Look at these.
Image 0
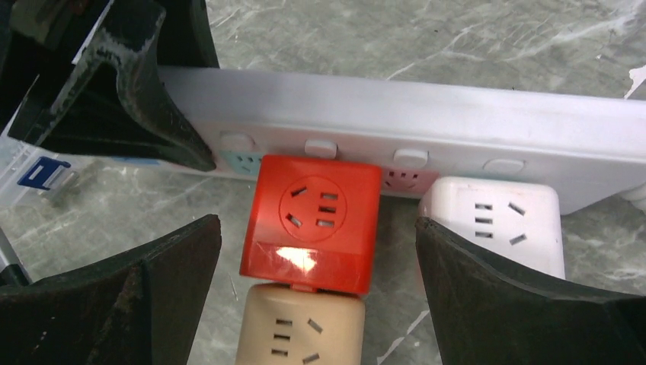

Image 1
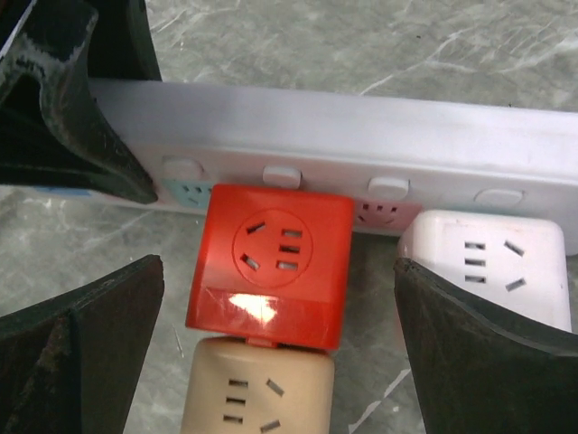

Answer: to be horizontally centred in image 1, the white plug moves left.
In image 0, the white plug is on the right.
